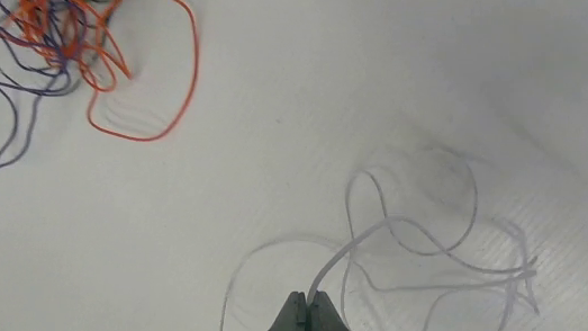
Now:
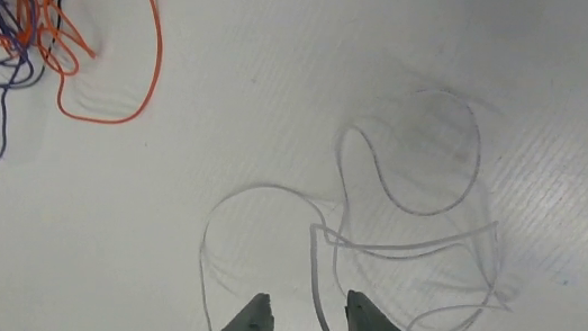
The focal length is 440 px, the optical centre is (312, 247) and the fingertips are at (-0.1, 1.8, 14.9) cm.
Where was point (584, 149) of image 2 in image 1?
[566, 220]
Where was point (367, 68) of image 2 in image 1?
[382, 122]
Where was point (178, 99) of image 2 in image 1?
[203, 127]
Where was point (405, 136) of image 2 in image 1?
[410, 185]
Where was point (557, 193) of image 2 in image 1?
[539, 257]
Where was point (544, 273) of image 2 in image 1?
[523, 327]
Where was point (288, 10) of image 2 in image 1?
[318, 65]
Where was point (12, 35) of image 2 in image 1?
[57, 48]
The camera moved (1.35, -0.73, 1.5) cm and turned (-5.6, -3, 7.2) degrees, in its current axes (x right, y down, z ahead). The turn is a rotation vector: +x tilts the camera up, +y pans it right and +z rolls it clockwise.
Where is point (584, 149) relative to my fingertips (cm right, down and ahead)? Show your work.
In image 1: (566, 220)
Lens distortion: small, but the point shifts too little to triangulate reliably
Estimated depth ≈ 19.1 cm
Right of the camera = (x - centre x) × depth / focal length = (584 - 312) × 19.1 / 440 = 11.8 cm
Down from the camera = (y - centre y) × depth / focal length = (149 - 247) × 19.1 / 440 = -4.3 cm
From the fingertips = (right, down, depth) - fingertips = (11.8, -4.3, 19.1) - (-0.1, 1.8, 14.9) = (11.9, -6.1, 4.2) cm
Would the fingertips close on that exact spot? no
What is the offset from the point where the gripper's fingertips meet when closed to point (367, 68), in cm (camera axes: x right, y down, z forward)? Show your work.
In image 1: (382, 122)
Lens distortion: small
With the camera's turn undone = (382, 122) rotated by (5.6, 3, -7.2) degrees = (389, 63)
Disparity in x = 389 - 367 = 22 px
Pixels from centre = 389 - 312 = 77 px
Depth = (focal length × move right - pixels from centre × move ahead) / disparity = (440 × 1.35 - 77 × 1.5) / 22 = (594 - 115.5) / 22 = 478.5 / 22 = 21.8 cm
Right of the camera = (x - centre x) × depth / focal length = (367 - 312) × 21.8 / 440 = 2.7 cm
Down from the camera = (y - centre y) × depth / focal length = (68 - 247) × 21.8 / 440 = -8.9 cm
From the fingertips = (right, down, depth) - fingertips = (2.7, -8.9, 21.8) - (-0.1, 1.8, 14.9) = (2.8, -10.7, 6.9) cm
Would the fingertips close on that exact spot? no
